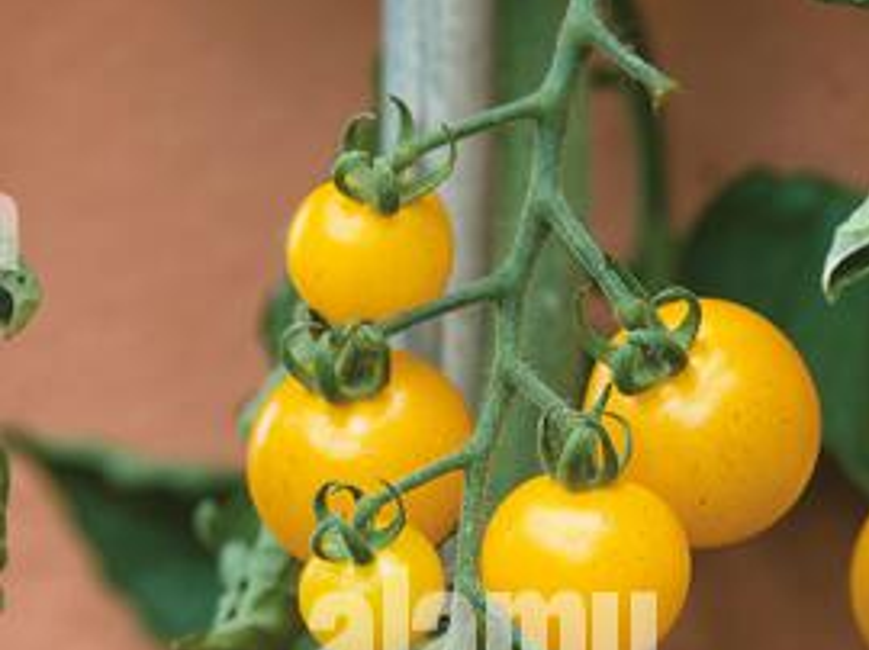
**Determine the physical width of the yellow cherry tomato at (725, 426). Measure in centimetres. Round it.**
3 cm

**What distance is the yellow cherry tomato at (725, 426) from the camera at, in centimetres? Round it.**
About 44 cm from the camera.

